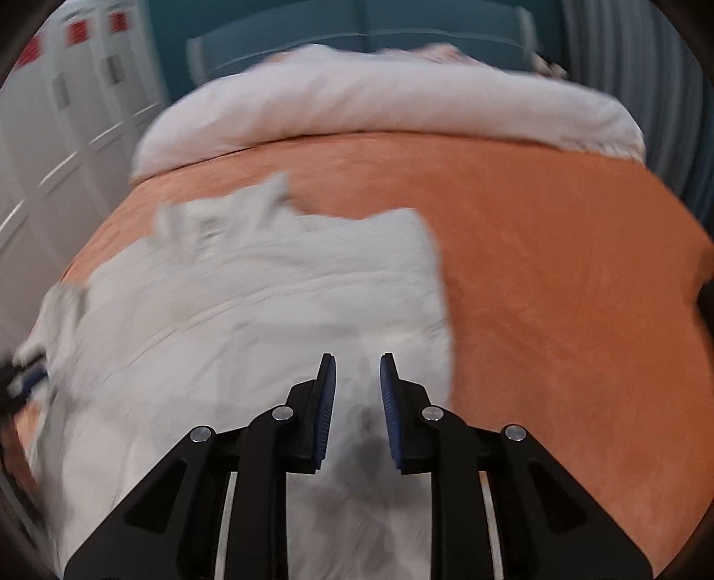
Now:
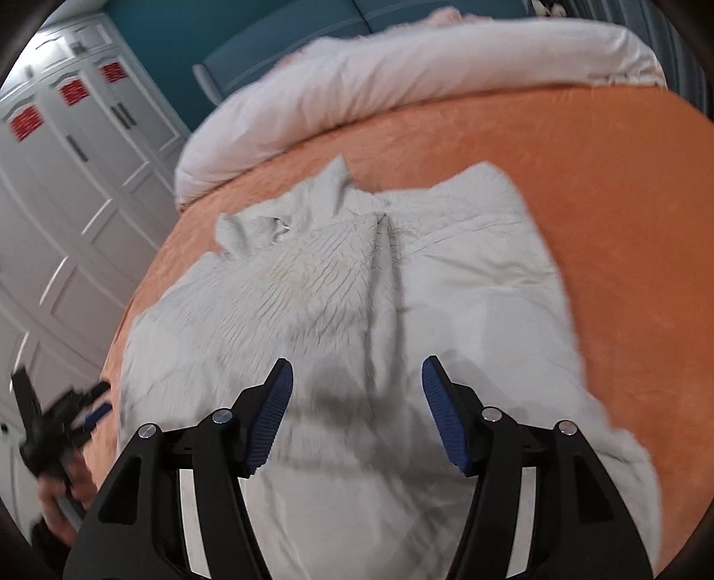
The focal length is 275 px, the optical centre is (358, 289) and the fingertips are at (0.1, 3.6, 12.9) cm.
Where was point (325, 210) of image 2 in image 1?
[254, 223]
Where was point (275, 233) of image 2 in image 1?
[204, 235]
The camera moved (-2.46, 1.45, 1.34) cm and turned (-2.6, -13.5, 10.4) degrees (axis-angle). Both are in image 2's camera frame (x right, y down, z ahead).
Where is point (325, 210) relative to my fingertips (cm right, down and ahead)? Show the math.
In image 1: (254, 223)
Lens distortion: small
With the camera's turn undone = (254, 223) rotated by (2.6, 13.5, -10.4) degrees = (312, 227)
Shift in y = 227 - 210 = 17 px
Pixels from centre = 227 - 289 = -62 px
Depth = (focal length * move down - pixels from centre * move ahead) / shift = (275 * 1.45 - (-62) * 1.34) / 17 = (398.75 - (-83.08)) / 17 = 481.83 / 17 = 28.3 cm
Right of the camera: about -3.5 cm
Down from the camera: about -8.5 cm
From the fingertips = (right, down, depth) - fingertips = (-3.5, -8.5, 28.3) - (0.1, 3.6, 12.9) = (-3.6, -12.1, 15.4) cm
Between the fingers? no
